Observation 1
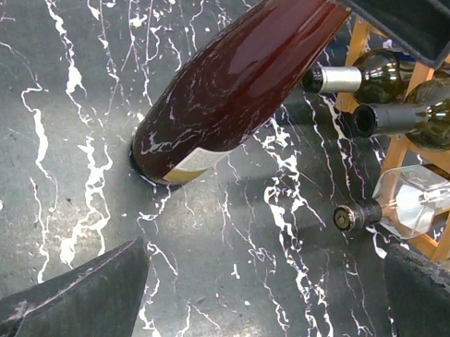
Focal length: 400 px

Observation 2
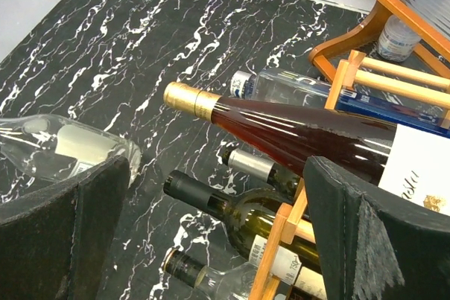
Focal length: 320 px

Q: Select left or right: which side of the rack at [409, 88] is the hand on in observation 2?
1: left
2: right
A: 1
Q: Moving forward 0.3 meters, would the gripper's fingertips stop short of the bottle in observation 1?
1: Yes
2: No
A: 2
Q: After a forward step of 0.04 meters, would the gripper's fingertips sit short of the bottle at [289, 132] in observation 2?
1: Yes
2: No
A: 1
